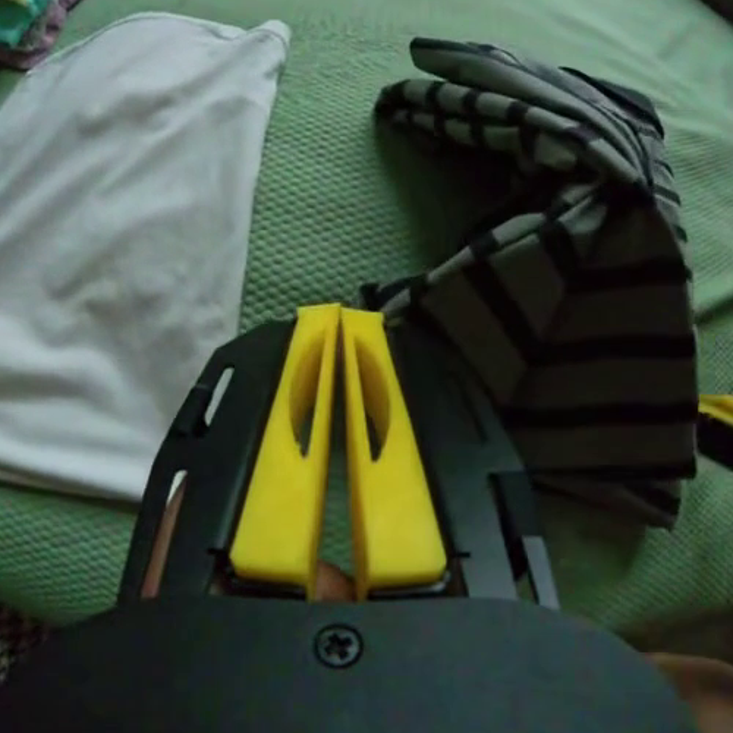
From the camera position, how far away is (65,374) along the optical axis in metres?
0.184

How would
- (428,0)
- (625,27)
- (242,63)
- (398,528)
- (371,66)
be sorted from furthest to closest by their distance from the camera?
(625,27)
(428,0)
(371,66)
(242,63)
(398,528)

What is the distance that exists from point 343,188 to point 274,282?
0.238 ft

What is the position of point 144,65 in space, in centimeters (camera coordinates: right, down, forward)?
(-14.9, -20.2, 20.5)

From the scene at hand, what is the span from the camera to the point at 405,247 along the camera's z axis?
230 mm

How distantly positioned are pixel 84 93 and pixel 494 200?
284 mm

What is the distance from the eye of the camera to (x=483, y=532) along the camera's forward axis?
70 millimetres

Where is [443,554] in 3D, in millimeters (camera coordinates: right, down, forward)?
(14, 33, 68)

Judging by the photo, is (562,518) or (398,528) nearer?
(398,528)

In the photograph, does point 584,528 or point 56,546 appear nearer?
point 56,546

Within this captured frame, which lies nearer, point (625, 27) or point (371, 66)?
point (371, 66)

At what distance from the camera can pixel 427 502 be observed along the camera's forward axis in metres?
0.075

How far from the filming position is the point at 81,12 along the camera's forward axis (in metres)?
0.241

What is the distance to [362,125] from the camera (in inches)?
9.50

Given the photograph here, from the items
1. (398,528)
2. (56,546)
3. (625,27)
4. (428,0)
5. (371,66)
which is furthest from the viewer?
(625,27)

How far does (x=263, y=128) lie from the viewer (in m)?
0.215

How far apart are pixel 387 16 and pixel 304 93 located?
14.2 centimetres

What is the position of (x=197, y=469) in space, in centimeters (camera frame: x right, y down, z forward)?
(-3.3, 2.1, 7.6)

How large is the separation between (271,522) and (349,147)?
235 millimetres

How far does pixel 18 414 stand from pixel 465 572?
23.2 centimetres

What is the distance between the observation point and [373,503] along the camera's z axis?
0.246ft

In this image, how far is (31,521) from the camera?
6.73 inches
